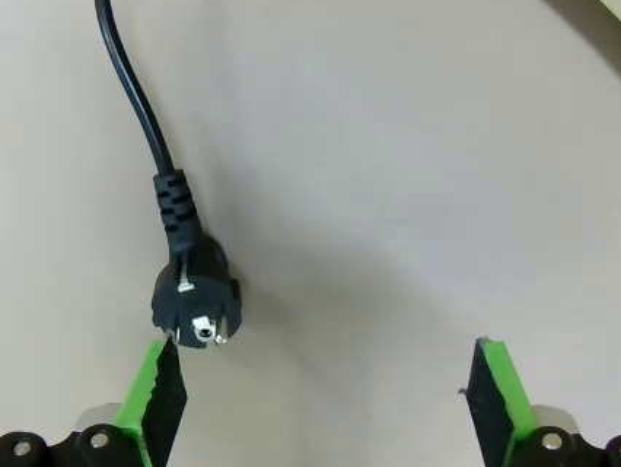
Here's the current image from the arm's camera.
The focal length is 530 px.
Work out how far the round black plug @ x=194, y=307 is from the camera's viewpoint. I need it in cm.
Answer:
The round black plug @ x=194, y=307 appears at a camera distance of 19.4 centimetres.
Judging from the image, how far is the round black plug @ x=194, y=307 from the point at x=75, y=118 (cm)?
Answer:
The round black plug @ x=194, y=307 and the point at x=75, y=118 are 10.6 centimetres apart.
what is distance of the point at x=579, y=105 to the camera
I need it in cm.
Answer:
From the lens, the point at x=579, y=105 is about 22.9 centimetres away.
